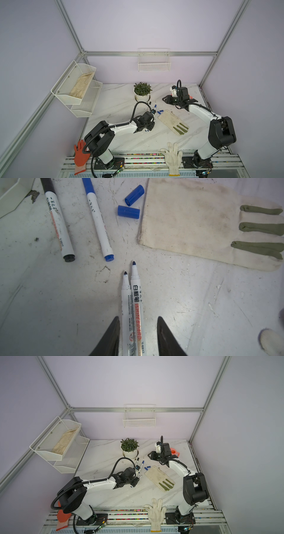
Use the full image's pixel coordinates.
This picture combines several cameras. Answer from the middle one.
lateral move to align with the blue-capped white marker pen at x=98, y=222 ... Left by 5.8 cm
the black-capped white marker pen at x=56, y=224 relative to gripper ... Left by 11.3 cm / up by 7.4 cm / forward by 8.8 cm
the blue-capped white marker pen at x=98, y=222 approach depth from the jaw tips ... 9.6 cm
